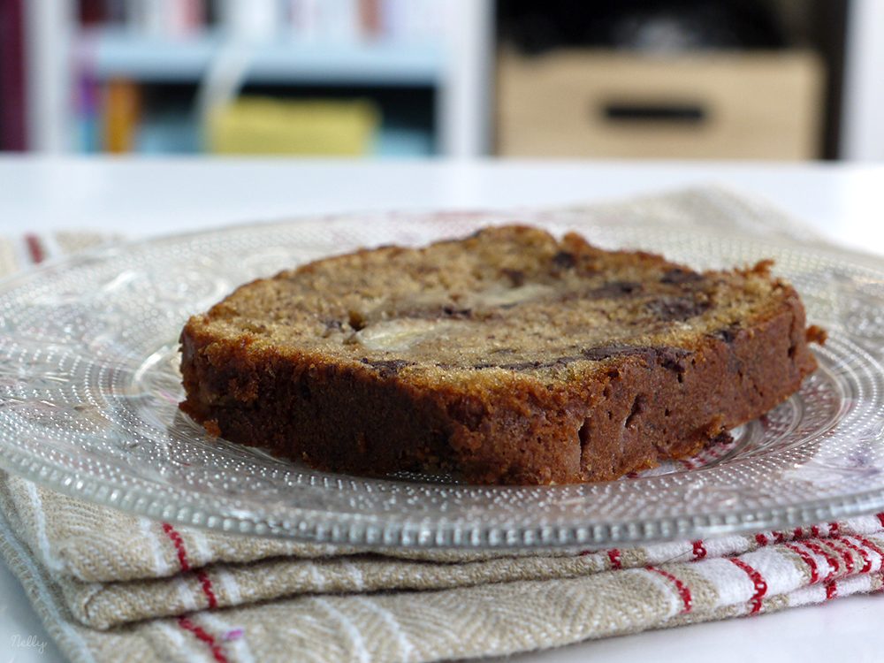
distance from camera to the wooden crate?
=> Around 200.8 cm
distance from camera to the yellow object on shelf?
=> Around 178.7 cm
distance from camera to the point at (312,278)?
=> Around 104.8 cm
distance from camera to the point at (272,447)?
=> Around 97.7 cm
